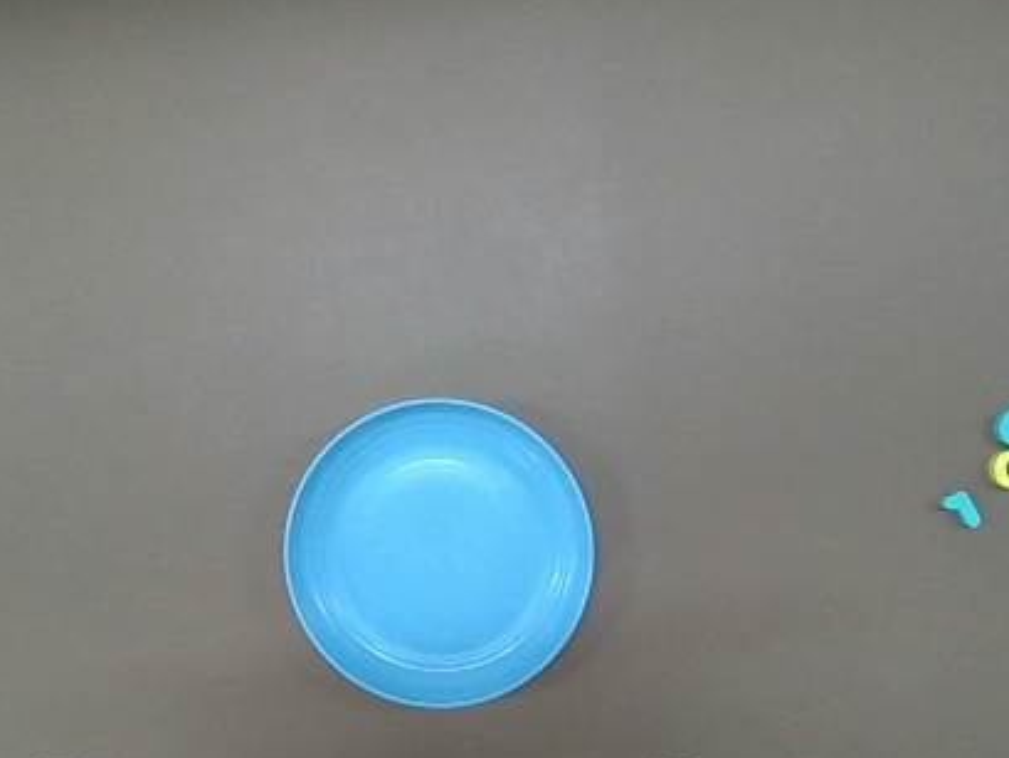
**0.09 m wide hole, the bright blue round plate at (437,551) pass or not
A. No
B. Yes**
A. No

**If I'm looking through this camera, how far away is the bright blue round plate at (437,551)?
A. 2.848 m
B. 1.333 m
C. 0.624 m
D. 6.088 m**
C. 0.624 m

